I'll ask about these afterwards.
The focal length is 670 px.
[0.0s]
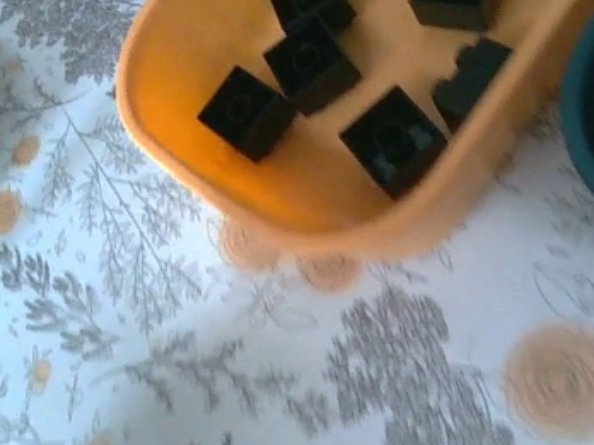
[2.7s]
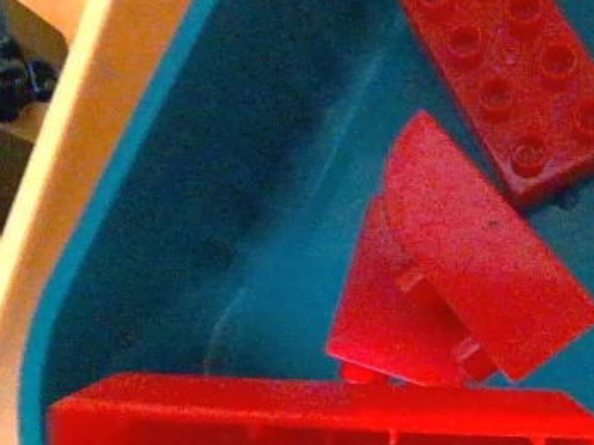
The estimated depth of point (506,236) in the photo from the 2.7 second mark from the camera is eleven centimetres.
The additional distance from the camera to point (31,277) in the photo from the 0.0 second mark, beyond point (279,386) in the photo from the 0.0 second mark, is nine centimetres.
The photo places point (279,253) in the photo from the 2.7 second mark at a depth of nineteen centimetres.
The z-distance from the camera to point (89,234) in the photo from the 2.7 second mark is fourteen centimetres.
